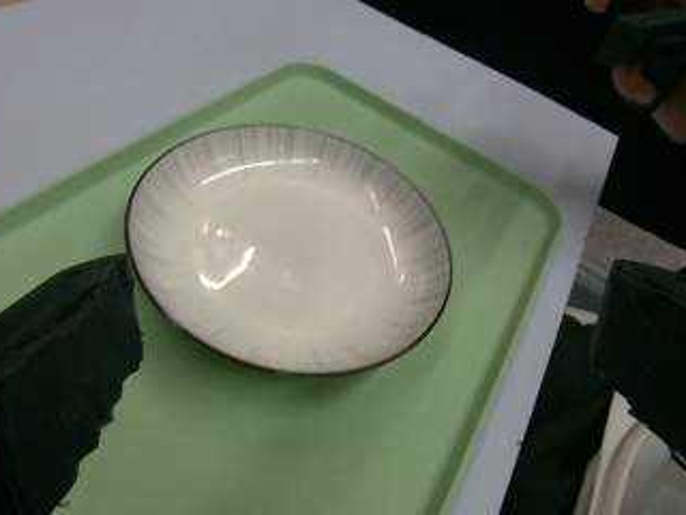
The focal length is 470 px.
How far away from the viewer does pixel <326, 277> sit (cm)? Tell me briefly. Maybe 27.6 cm.
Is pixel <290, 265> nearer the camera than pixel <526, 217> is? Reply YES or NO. YES.
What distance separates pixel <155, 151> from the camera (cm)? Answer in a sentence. Its depth is about 31.1 cm.
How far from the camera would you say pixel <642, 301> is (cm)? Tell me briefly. Looks like 7.7 cm.
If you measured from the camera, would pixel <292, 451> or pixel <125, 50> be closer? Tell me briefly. Looks like pixel <292, 451>.
